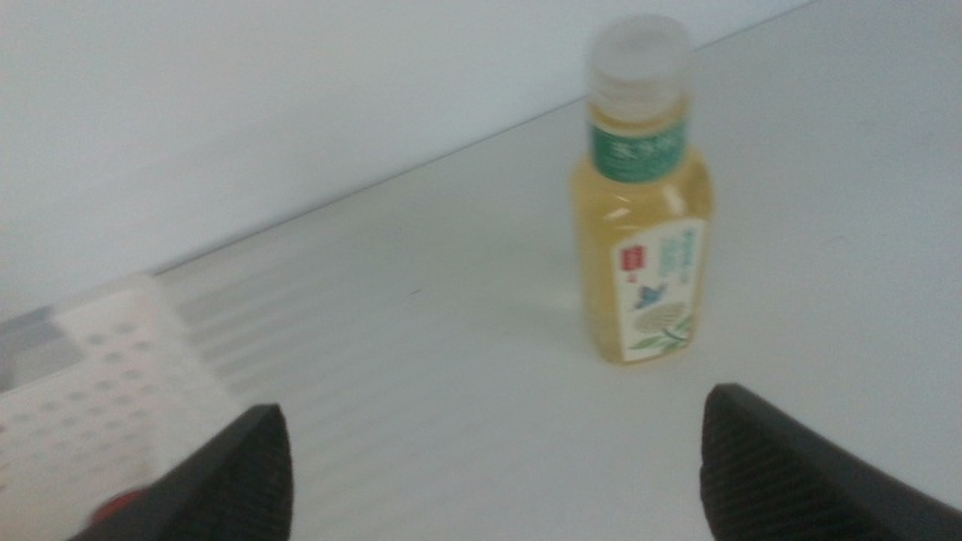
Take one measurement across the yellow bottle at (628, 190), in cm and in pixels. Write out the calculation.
Physical span: about 6.1 cm
Endpoints: (573, 196), (711, 182)
Span in pixels = sqrt((711 - 573)^2 + (196 - 182)^2) = 139 px
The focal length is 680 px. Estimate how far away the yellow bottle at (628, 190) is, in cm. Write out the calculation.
Distance from the camera = focal length * physical span / span in pixels = 680 * 6.1 / 139 = 29.8 cm
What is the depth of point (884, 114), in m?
0.481
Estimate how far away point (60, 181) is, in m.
0.451
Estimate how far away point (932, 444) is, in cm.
34.6
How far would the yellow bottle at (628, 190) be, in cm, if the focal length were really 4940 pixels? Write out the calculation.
Distance from the camera = focal length * physical span / span in pixels = 4940 * 6.1 / 139 = 216.8 cm
